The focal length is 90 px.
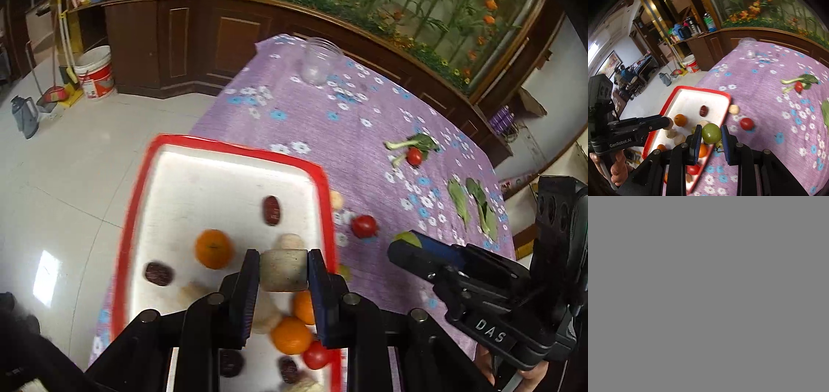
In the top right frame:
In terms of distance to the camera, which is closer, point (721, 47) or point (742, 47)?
point (742, 47)

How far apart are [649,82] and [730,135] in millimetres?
3702

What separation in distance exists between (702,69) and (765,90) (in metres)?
1.727

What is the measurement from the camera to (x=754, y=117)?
21.7 centimetres

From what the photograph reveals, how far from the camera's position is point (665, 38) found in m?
1.484

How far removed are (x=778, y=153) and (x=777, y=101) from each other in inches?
5.61

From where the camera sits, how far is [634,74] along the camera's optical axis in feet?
7.404

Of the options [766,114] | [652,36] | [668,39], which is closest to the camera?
[766,114]

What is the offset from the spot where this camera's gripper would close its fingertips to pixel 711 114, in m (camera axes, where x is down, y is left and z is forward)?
(-0.008, 0.000, 0.131)

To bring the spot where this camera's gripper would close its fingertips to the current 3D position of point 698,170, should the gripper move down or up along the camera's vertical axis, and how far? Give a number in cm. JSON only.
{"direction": "down", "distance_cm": 11.2}

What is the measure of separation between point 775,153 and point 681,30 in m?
1.727

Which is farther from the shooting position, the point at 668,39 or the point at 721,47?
the point at 668,39

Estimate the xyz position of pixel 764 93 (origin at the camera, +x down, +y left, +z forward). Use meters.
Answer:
(-0.029, -0.159, 0.242)

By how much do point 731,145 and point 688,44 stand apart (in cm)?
168.1

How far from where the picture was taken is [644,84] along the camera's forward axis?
287.5 centimetres

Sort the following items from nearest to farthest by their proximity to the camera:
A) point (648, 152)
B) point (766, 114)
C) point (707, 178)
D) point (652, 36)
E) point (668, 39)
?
point (707, 178)
point (766, 114)
point (648, 152)
point (668, 39)
point (652, 36)

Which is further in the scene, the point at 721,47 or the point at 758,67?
the point at 721,47

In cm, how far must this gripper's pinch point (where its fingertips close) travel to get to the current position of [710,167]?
12.5

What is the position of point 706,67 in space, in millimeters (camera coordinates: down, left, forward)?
(-690, 83, 1685)

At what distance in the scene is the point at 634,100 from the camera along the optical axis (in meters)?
2.637

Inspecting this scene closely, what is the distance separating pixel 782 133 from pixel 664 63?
3954mm

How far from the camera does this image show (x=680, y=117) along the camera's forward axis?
0.820 ft

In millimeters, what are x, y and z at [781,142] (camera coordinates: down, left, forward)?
(89, -165, 155)

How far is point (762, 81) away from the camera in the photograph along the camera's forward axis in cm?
26.9

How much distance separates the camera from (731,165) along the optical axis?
6.6cm

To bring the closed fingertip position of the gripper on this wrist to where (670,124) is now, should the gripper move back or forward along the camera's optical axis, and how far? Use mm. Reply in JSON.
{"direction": "forward", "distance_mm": 24}

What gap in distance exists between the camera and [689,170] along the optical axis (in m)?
0.167
